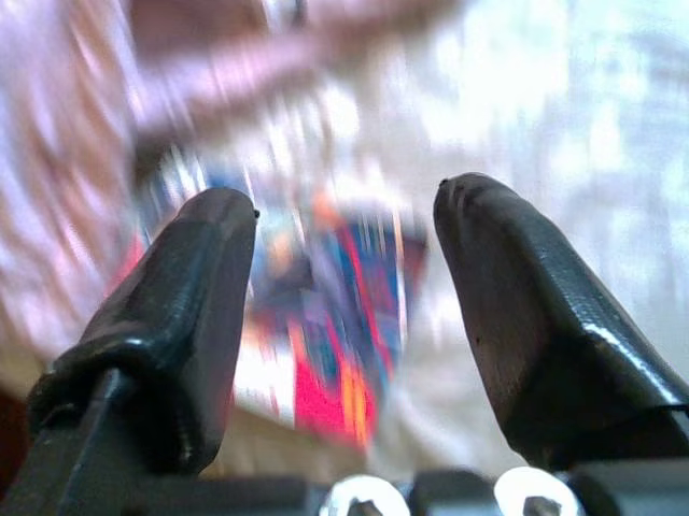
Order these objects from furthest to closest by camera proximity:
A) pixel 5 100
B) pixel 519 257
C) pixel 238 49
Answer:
1. pixel 238 49
2. pixel 5 100
3. pixel 519 257

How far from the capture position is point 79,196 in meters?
0.31

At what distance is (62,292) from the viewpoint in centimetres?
30.7

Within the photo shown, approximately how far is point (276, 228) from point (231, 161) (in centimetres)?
7.3

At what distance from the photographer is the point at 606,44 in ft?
1.17

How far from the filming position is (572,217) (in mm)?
314

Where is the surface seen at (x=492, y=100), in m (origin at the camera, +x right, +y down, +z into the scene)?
(0.124, -0.128, 0.350)

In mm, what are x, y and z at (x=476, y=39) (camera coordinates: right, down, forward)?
(117, -189, 369)

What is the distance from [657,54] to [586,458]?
0.41 meters

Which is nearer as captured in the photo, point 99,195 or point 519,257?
point 519,257

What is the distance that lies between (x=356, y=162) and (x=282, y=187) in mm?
63

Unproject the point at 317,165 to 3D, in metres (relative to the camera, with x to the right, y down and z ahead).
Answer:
(-0.020, -0.074, 0.348)

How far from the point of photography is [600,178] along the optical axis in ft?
1.05

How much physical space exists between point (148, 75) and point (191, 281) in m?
0.33

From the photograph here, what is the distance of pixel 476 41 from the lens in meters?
0.37

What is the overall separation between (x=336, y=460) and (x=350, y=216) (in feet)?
0.57

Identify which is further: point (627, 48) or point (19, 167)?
point (627, 48)

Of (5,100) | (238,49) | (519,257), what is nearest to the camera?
(519,257)

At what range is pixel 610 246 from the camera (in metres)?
0.30

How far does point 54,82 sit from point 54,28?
3.8 centimetres

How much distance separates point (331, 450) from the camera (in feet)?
0.96

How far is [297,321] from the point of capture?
30.4 centimetres

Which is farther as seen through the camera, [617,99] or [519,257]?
[617,99]
